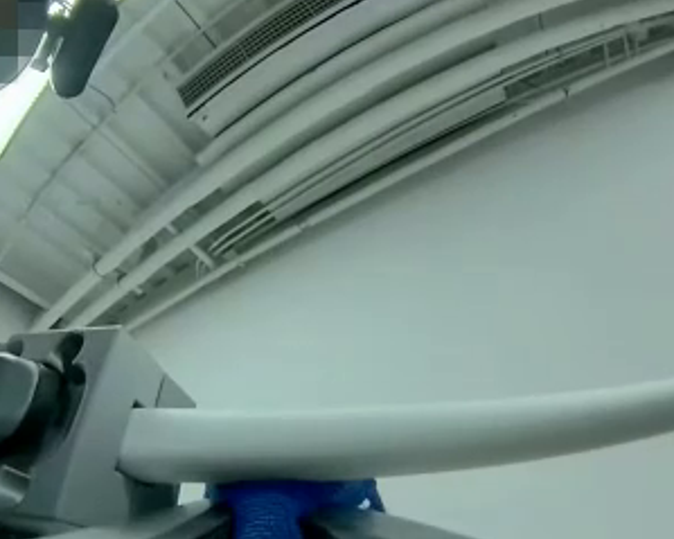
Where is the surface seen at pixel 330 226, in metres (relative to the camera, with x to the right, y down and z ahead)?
(-0.031, -0.214, 1.711)

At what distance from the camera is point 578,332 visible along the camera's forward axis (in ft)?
2.918

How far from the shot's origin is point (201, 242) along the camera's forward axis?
1.800 meters

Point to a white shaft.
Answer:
(463, 431)

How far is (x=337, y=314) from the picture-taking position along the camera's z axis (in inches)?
52.48

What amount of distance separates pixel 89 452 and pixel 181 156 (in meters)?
1.954

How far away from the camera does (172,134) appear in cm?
164.9

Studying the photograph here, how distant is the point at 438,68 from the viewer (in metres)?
1.405

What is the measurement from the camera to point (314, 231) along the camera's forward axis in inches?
69.22

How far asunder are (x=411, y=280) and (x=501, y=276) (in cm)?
31.7

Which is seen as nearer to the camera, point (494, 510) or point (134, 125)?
point (494, 510)

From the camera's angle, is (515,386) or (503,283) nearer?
(515,386)

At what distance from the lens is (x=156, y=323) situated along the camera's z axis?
1986 mm

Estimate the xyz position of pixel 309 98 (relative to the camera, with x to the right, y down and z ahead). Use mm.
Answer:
(-94, -711, 1376)

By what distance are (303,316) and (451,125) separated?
1127mm

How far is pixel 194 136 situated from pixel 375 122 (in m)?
0.934

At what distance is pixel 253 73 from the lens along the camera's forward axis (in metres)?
1.320
